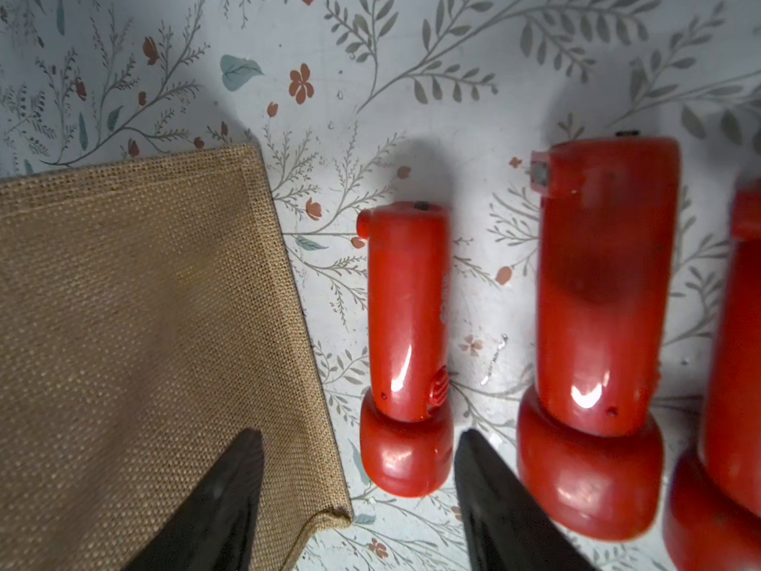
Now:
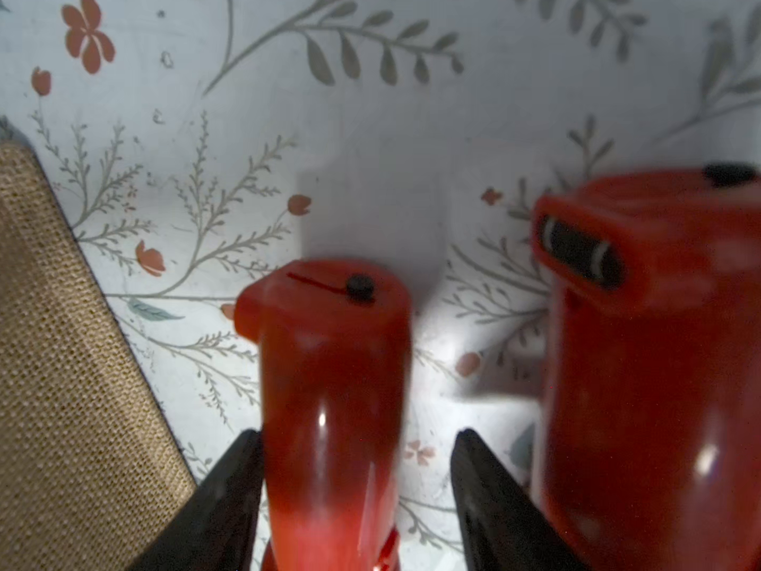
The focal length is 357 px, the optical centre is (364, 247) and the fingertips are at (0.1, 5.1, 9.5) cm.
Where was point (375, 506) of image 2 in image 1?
[432, 343]
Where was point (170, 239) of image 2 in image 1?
[327, 196]
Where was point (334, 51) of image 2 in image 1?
[428, 86]
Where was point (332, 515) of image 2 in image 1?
[408, 337]
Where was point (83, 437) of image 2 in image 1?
[261, 320]
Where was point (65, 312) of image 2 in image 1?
[261, 241]
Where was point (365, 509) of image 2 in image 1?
[426, 338]
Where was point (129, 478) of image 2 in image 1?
[280, 358]
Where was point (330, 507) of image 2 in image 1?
[407, 331]
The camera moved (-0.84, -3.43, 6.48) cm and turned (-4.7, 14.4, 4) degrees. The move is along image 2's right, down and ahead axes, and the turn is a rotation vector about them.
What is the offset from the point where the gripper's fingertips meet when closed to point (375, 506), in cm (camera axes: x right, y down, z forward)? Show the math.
In image 1: (432, 343)
Lens distortion: small
Corrected for the turn = (432, 343) rotated by (4.7, -14.4, -4) degrees = (346, 309)
Shift in y = 309 - 506 = -197 px
Pixels from centre = 309 - 247 = 62 px
Depth = (focal length · move down - pixels from centre · move ahead) / shift = (357 · (-3.43) - 62 · 6.48) / (-197) = (-1224.51 - 401.76) / (-197) = -1626.27 / (-197) = 8.3 cm
Right of the camera ≈ 0.3 cm
Down from the camera ≈ 5.7 cm
From the fingertips = (right, down, depth) - fingertips = (0.3, 5.7, 8.3) - (0.1, 5.1, 9.5) = (0.2, 0.6, -1.2) cm
Would closing now pinch that exact spot? yes
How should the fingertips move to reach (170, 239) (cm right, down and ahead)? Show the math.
In image 1: (327, 196)
Lens distortion: small
Corrected for the turn = (327, 196) rotated by (4.7, -14.4, -4) degrees = (226, 168)
Shift in y = 168 - 239 = -71 px
Pixels from centre = 168 - 247 = -79 px
Depth = (focal length · move down - pixels from centre · move ahead) / shift = (357 · (-3.43) - (-79) · 6.48) / (-71) = (-1224.51 - (-511.92)) / (-71) = -712.59 / (-71) = 10.0 cm
Right of the camera = (x - centre x) · depth / focal length = (170 - 364) · 10.0 / 357 = -5.4 cm
Down from the camera = (y - centre y) · depth / focal length = (239 - 247) · 10.0 / 357 = -0.2 cm
From the fingertips = (right, down, depth) - fingertips = (-5.4, -0.2, 10.0) - (0.1, 5.1, 9.5) = (-5.5, -5.3, 0.5) cm
Would closing now pinch that exact spot? no
